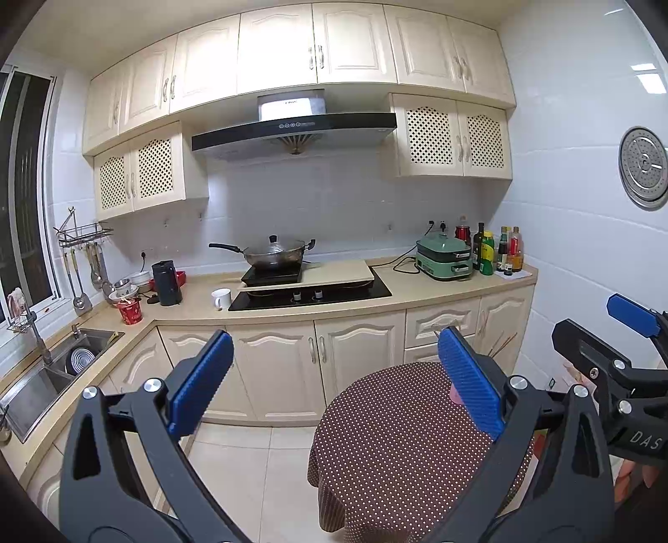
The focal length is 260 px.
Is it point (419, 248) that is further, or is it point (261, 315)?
point (419, 248)

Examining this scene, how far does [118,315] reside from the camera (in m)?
1.012

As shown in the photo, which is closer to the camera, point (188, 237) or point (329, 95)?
point (329, 95)

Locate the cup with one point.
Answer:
[456, 395]

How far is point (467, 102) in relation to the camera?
108.5 cm

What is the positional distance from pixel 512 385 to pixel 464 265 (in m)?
1.240

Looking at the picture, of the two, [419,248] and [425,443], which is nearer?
[425,443]

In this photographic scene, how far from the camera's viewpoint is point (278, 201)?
147.1 centimetres

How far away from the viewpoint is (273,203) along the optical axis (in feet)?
4.830

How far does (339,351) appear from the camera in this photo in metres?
1.095

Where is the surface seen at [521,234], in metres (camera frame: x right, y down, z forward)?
(1.074, -0.136, 1.209)

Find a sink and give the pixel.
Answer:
(63,368)

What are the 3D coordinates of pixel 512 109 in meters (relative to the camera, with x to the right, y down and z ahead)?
(1.014, -0.854, 1.034)

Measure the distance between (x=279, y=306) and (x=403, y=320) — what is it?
1.785 feet

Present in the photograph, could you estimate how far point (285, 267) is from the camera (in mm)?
1218

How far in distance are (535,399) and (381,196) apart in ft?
4.990

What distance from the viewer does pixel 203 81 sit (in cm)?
88.0

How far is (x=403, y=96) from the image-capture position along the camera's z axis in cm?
106.6

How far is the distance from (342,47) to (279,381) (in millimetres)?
1598
